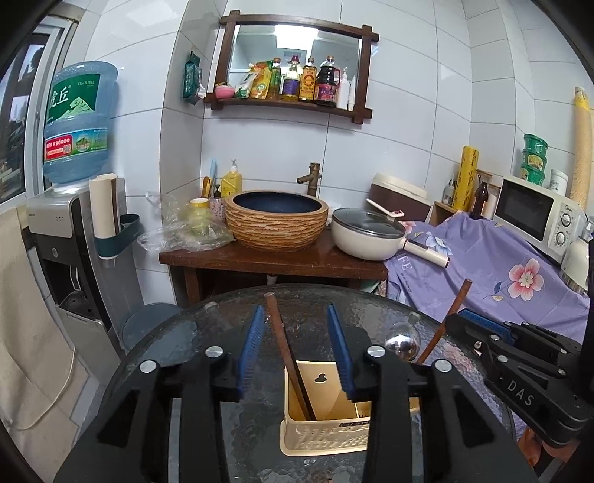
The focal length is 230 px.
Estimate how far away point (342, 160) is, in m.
1.028
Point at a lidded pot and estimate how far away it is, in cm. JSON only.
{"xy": [368, 232], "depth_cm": 70.7}
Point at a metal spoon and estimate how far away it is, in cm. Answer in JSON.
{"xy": [403, 338], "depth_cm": 22.4}
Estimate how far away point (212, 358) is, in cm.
7.5
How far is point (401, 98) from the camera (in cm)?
88.6
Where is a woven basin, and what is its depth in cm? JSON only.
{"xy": [277, 219], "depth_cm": 68.1}
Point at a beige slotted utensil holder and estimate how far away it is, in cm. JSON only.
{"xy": [319, 431], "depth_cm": 16.2}
